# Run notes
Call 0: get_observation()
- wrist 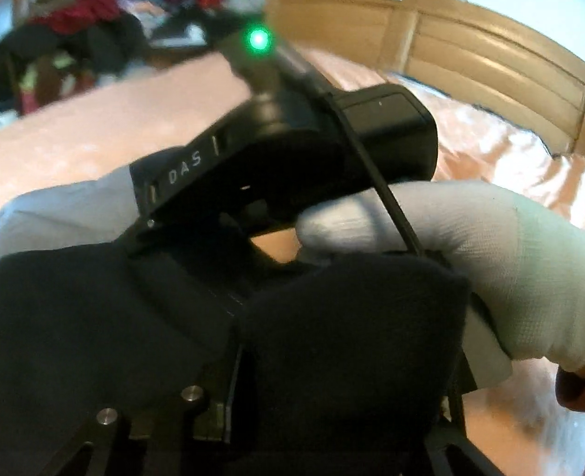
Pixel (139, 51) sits 38 inches from the camera.
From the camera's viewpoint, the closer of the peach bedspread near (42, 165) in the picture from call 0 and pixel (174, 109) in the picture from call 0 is the peach bedspread near (42, 165) in the picture from call 0.
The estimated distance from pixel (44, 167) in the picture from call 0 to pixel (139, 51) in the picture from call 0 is 40 inches.
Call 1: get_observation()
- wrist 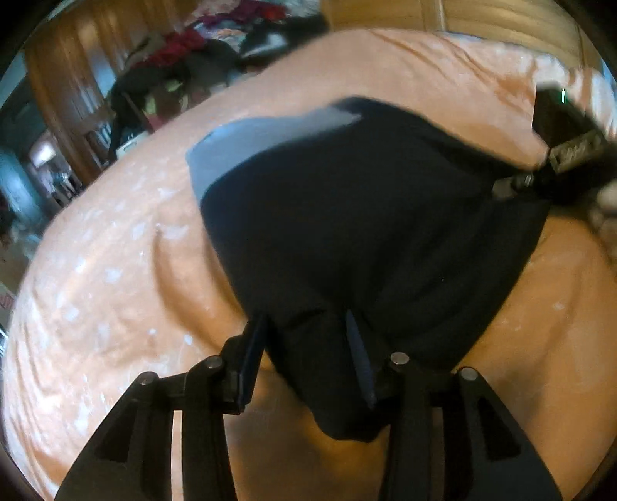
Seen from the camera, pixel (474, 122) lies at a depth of 10 inches.
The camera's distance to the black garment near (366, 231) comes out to 6 inches.
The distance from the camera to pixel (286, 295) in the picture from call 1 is 5 inches.
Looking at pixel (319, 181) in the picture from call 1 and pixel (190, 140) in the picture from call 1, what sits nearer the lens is pixel (319, 181) in the picture from call 1.
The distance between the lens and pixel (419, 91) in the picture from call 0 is 23 inches.
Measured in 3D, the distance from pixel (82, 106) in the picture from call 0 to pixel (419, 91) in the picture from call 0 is 35 inches.
